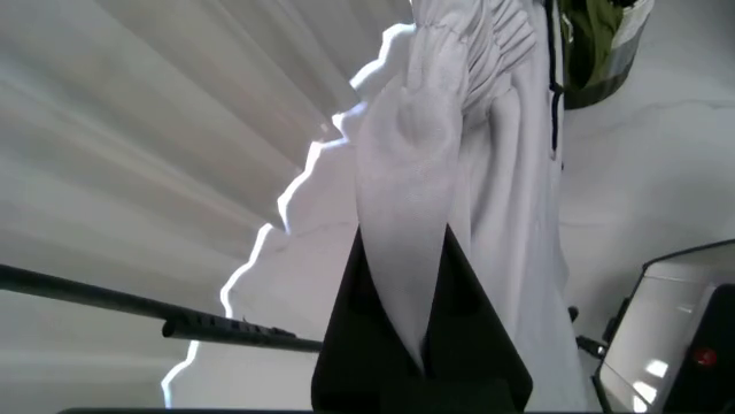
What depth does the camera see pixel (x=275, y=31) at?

1.16m.

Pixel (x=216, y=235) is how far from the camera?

1.29m.

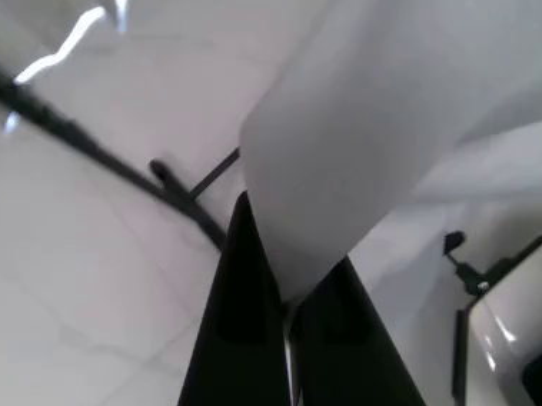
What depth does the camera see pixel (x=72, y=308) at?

1.04m.

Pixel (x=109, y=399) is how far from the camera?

0.98m.

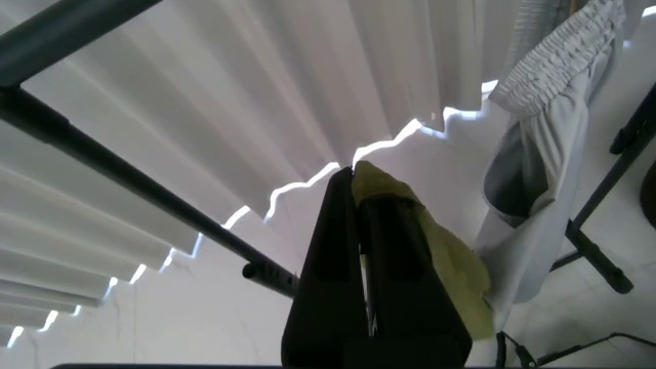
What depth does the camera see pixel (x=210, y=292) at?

1.37m.

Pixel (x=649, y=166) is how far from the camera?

1.05m.

